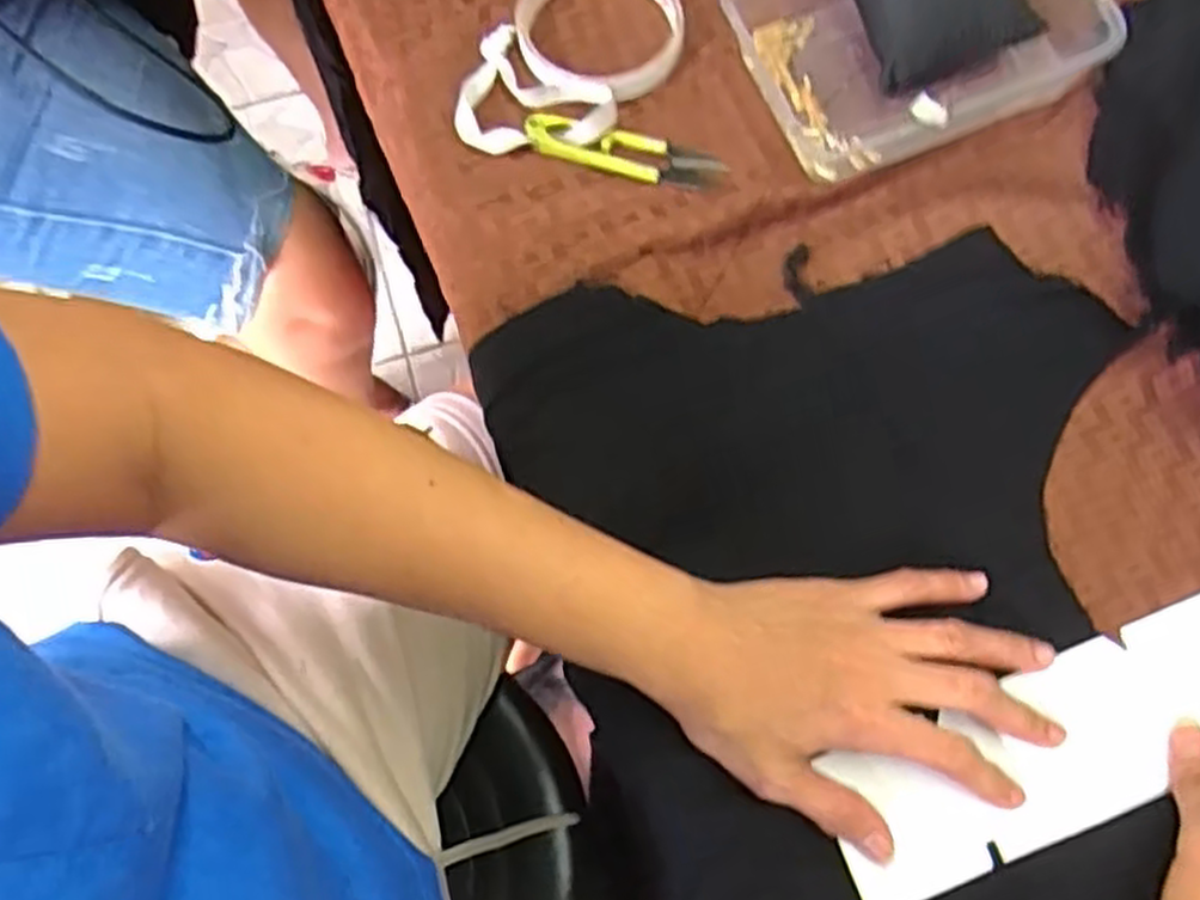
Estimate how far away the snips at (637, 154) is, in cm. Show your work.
Edge pixels: (523, 129), (722, 180)
Physical size: about 10.3 cm
Size in pixels = sqrt((722 - 523)^2 + (180 - 129)^2) = 205 px
Focal length: about 910 px
Distance = focal length * physical size / size in pixels = 910 * 10.3 / 205 = 45.7 cm
